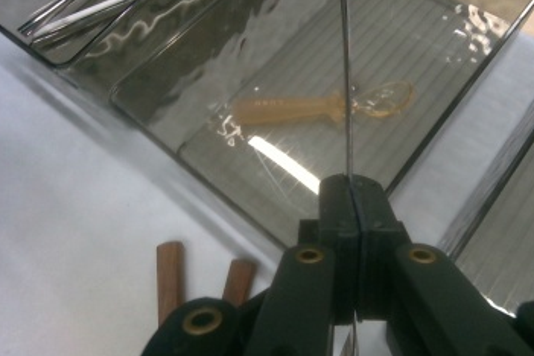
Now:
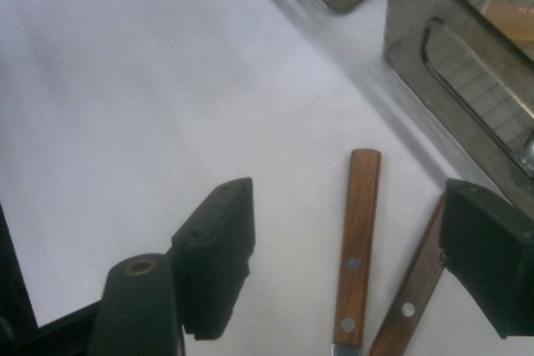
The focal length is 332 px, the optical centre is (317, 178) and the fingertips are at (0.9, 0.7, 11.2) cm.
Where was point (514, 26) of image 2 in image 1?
[261, 113]
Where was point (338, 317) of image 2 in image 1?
out of view
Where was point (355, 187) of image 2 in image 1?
[162, 278]
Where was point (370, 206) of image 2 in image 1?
[175, 290]
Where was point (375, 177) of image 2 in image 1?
[176, 264]
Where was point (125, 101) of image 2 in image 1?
out of view
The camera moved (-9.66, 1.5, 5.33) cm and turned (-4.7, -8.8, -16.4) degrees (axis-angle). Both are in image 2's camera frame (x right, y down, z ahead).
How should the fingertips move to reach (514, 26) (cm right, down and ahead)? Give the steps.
Same point in image 1: (261, 113)
Lens distortion: small
With the camera's turn undone = (261, 113) rotated by (4.7, 8.8, 16.4) degrees = (336, 79)
Parallax in x = 336 - 514 = -178 px
Pixels from centre = 336 - 317 = 19 px
Depth = (focal length × move right - pixels from centre × move ahead) / parallax = (332 × (-9.66) - 19 × 5.33) / (-178) = (-3207.12 - 101.27) / (-178) = -3308.39 / (-178) = 18.6 cm
Right of the camera ≈ 11.2 cm
Down from the camera ≈ -8.6 cm
From the fingertips = (right, down, depth) - fingertips = (11.2, -8.6, 18.6) - (0.9, 0.7, 11.2) = (10.3, -9.3, 7.4) cm
Would closing now pinch that exact spot? no
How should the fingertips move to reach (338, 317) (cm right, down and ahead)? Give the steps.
Same point in image 1: out of view, so can't triangulate
Estimated depth ≈ 15.3 cm
Right of the camera = (x - centre x) × depth / focal length = (338 - 317) × 15.3 / 332 = 1.0 cm
Down from the camera = (y - centre y) × depth / focal length = (317 - 178) × 15.3 / 332 = 6.4 cm
From the fingertips = (right, down, depth) - fingertips = (1.0, 6.4, 15.3) - (0.9, 0.7, 11.2) = (0.1, 5.7, 4.1) cm
Would closing now pinch that exact spot? no
